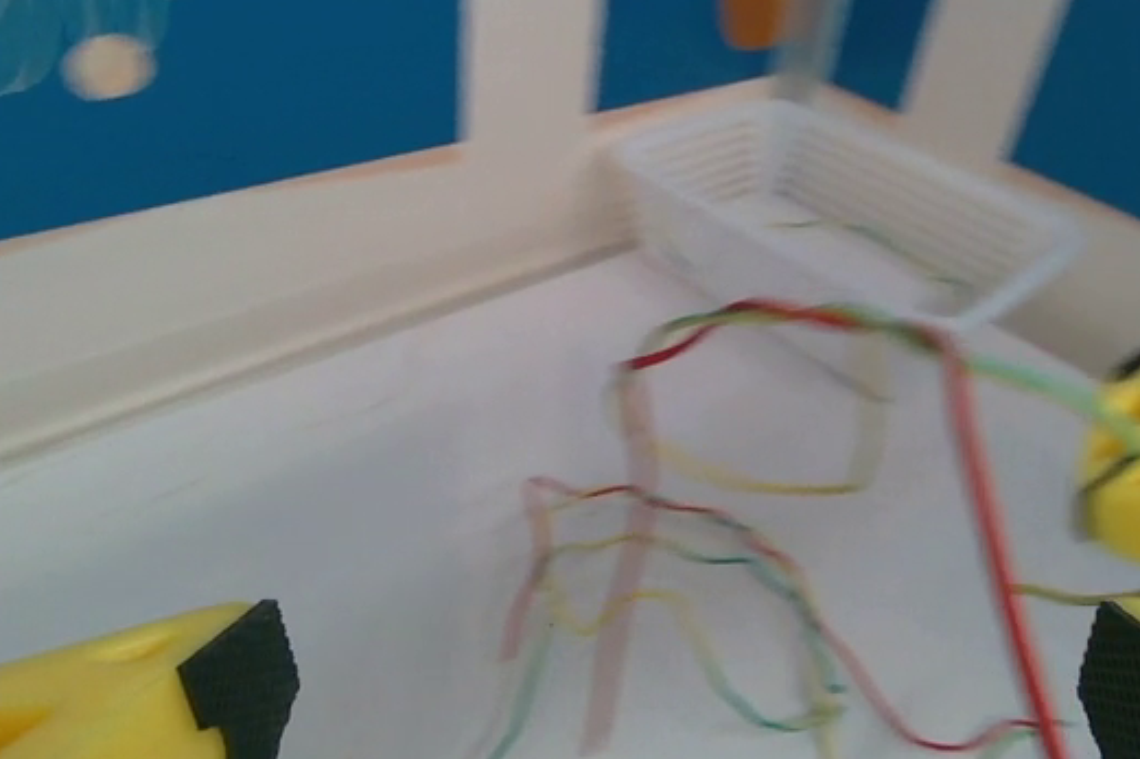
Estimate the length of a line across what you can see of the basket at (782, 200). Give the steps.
True size ≈ 37.8 cm
Edges: (628, 184), (1079, 245)
Apparent size = √((1079 − 628)² + (245 − 184)²) = 455 px
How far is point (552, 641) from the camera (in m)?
0.456
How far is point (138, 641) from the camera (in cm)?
8.3
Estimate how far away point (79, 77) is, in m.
0.455
